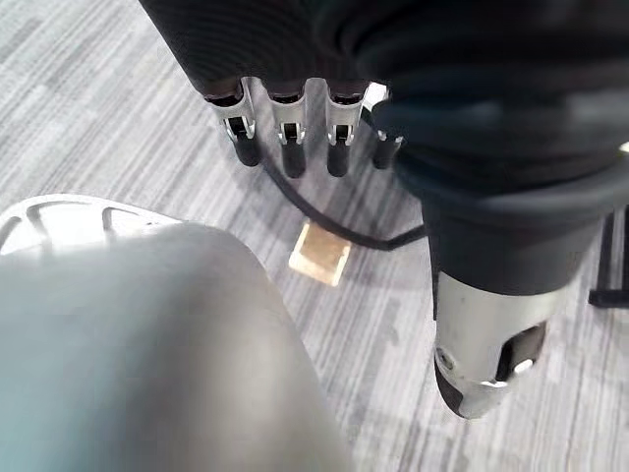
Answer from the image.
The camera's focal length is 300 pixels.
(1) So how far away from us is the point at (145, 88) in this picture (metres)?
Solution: 0.601 m
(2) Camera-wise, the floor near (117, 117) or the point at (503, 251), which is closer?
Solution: the point at (503, 251)
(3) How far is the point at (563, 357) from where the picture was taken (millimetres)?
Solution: 746 mm
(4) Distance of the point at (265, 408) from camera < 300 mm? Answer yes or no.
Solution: yes
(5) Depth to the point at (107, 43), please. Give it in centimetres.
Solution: 60.5 cm
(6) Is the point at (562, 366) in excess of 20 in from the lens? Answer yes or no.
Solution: yes
